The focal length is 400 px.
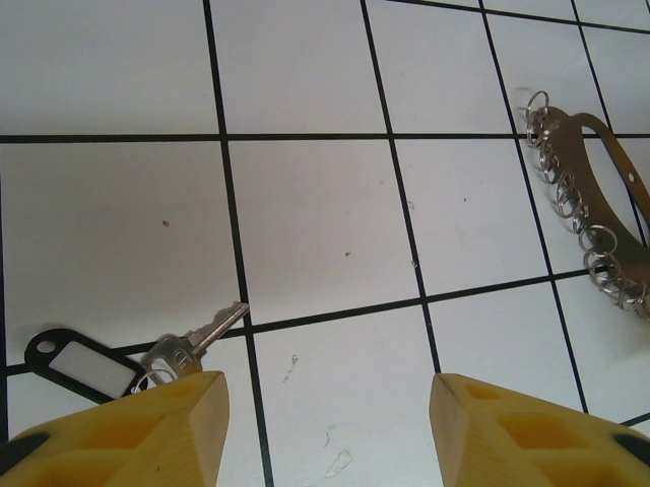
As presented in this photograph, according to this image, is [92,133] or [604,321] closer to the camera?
[92,133]

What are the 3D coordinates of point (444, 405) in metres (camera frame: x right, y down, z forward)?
(0.026, 0.034, 0.085)

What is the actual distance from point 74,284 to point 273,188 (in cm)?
10.3

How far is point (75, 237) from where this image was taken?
0.583 feet

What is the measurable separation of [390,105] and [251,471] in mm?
215

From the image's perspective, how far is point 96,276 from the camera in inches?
6.97

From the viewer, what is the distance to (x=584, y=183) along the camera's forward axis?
287mm

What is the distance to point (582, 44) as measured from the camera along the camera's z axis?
0.32 metres

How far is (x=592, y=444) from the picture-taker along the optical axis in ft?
0.20

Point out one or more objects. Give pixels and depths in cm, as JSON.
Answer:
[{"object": "black tag", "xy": [76, 365], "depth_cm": 16.4}, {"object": "key", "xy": [203, 340], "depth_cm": 18.5}]

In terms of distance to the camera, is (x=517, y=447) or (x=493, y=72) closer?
(x=517, y=447)

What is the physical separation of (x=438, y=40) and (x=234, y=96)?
152 mm

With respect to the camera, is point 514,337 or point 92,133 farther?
point 514,337

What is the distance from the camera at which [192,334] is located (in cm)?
18.4

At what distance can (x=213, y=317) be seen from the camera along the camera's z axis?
190mm

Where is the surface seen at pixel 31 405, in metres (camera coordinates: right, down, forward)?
(-0.117, 0.064, 0.160)

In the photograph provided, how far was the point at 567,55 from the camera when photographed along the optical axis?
31.5 cm
